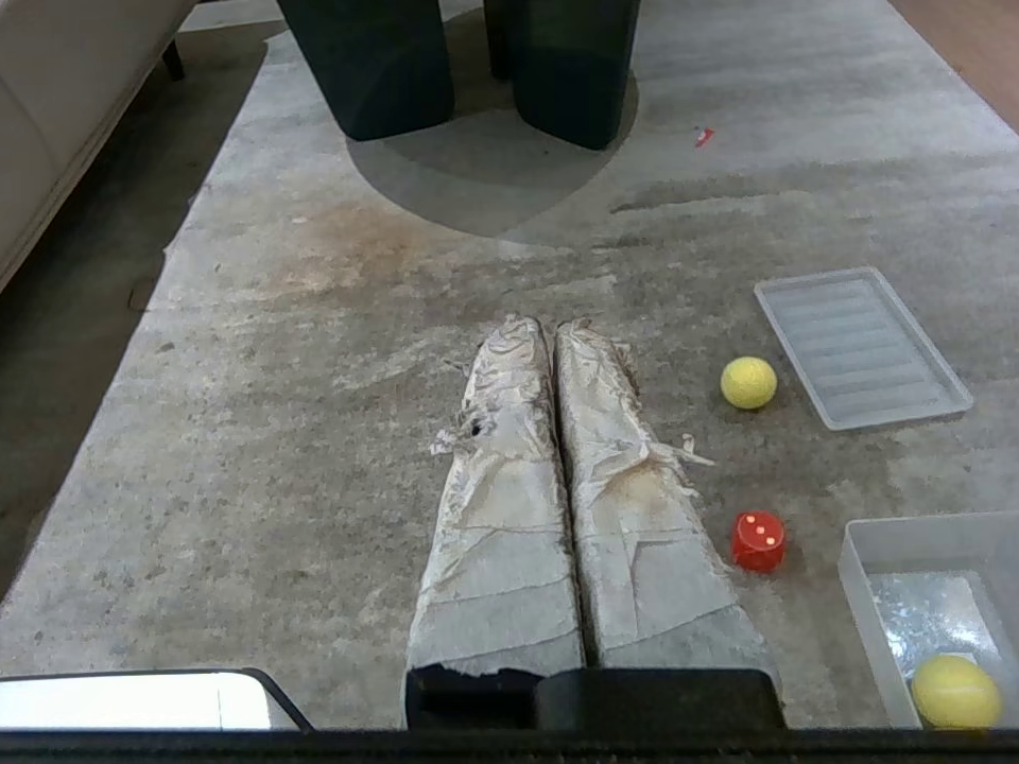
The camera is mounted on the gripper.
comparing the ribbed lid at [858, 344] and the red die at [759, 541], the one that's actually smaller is the red die.
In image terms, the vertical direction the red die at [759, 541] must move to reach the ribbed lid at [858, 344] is up.
